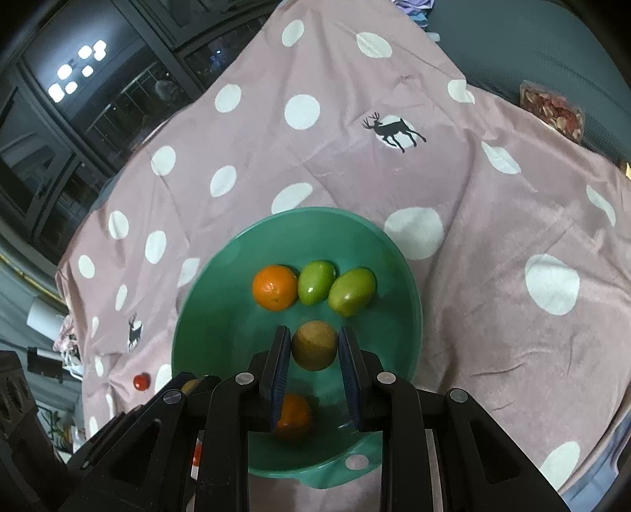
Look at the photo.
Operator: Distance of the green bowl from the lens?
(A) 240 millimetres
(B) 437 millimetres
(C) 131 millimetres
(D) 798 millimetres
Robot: A
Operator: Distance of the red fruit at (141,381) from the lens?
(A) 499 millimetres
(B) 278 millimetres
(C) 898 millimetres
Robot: B
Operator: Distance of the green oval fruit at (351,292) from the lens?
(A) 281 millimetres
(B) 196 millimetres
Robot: B
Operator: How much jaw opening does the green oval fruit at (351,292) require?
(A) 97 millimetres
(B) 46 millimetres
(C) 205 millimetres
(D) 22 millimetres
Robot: B
